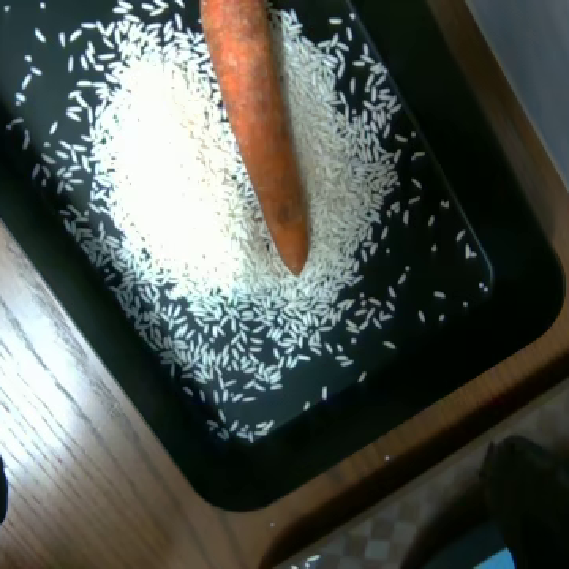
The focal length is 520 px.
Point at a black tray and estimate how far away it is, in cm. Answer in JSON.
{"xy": [241, 473], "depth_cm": 25.2}
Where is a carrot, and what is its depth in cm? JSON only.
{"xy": [236, 26], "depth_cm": 20.4}
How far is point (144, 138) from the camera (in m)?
0.23
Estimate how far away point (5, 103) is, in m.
0.23
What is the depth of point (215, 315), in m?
0.25
